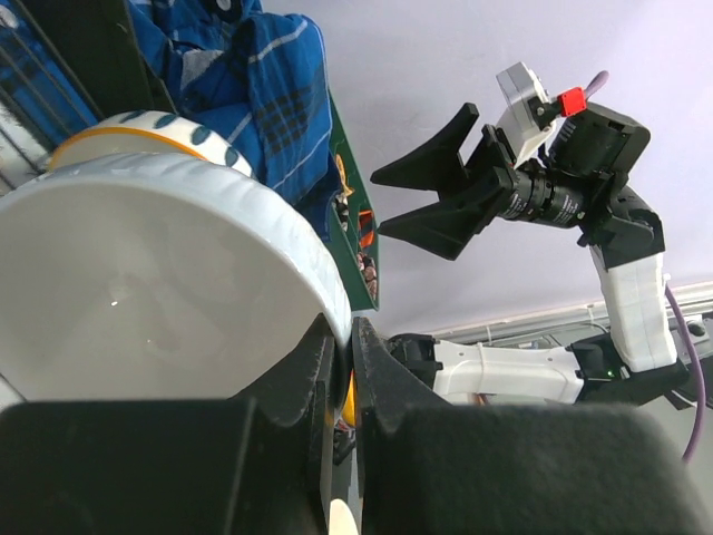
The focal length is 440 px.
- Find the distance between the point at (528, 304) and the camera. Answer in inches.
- About 37.2 inches.
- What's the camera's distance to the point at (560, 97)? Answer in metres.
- About 0.334 metres.
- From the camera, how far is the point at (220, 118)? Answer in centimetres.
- About 30.4 centimetres.
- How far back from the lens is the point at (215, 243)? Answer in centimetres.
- About 12.9 centimetres.
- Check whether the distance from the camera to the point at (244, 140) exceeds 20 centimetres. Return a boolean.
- True
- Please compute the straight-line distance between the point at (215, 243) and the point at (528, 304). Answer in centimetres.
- About 92.5 centimetres.
